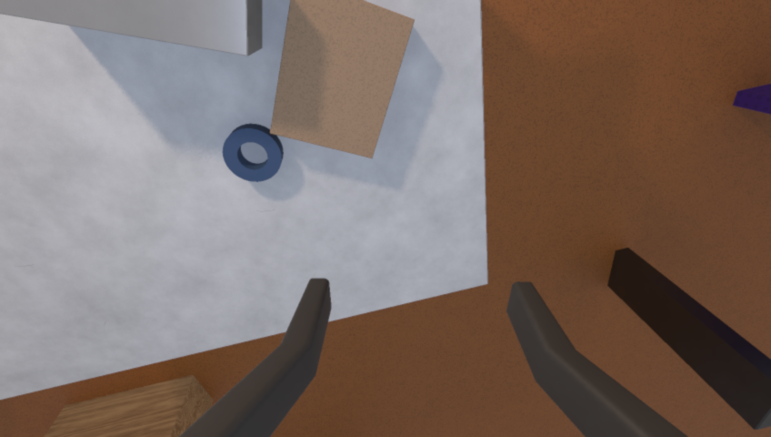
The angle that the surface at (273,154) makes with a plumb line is 90°.
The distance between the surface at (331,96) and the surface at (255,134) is 9.4 centimeters.
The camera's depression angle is 58°.
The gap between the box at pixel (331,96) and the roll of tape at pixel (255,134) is 0.7 centimeters.
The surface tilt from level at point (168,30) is 0°.
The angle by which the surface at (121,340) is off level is 0°.
